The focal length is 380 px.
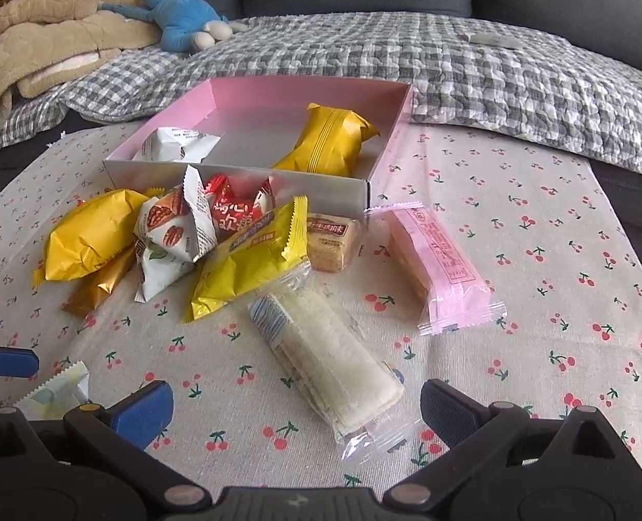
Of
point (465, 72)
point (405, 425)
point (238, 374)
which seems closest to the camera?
point (405, 425)

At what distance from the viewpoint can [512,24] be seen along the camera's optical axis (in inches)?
26.19

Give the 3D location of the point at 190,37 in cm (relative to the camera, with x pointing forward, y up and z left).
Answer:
(65.5, 46.5, 25.6)

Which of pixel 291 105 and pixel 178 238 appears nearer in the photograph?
pixel 178 238

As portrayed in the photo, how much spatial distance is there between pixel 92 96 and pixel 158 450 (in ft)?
1.98

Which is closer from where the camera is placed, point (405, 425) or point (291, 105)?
point (405, 425)

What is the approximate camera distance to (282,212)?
0.701 feet

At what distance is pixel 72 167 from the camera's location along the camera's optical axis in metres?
0.43

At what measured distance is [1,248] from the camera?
0.32 metres

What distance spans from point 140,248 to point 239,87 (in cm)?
28.0

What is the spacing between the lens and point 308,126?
1.001 ft

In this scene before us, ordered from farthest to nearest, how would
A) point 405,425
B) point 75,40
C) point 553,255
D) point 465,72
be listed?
point 75,40
point 465,72
point 553,255
point 405,425

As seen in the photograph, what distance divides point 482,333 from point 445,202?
126mm

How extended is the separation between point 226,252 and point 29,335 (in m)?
0.18

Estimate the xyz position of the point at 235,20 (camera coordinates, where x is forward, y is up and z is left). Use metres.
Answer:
(0.798, 0.600, 0.199)

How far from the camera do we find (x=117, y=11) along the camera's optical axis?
73.8cm

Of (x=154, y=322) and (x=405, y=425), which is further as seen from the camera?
(x=154, y=322)

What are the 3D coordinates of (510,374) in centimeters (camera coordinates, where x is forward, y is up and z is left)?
(18.1, -5.8, -10.2)

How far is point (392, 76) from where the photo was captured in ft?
1.30

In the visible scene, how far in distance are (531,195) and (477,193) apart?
0.05m

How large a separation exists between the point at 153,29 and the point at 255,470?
96.2 centimetres

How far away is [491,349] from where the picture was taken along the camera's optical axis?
0.632 feet

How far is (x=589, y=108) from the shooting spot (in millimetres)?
339
